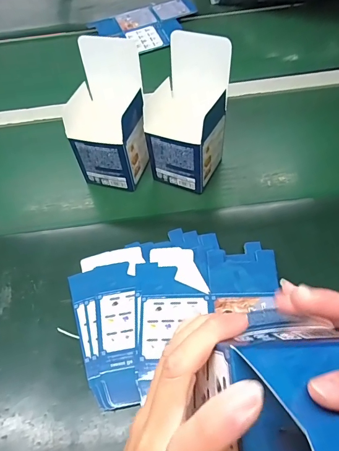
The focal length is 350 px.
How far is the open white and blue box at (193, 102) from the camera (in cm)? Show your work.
Edge pixels: (191, 31), (177, 186)
Real span ≈ 21.1 cm
Span in the image = √((191 − 177)² + (186 − 31)²) = 156 px
Depth = focal length × real span / span in the image = 350 × 21.1 / 156 = 47.3 cm
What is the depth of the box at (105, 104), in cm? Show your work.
Edge pixels: (96, 36), (109, 187)
Real span ≈ 21.3 cm
Span in the image = √((109 − 96)² + (187 − 36)²) = 152 px
Depth = focal length × real span / span in the image = 350 × 21.3 / 152 = 49.0 cm
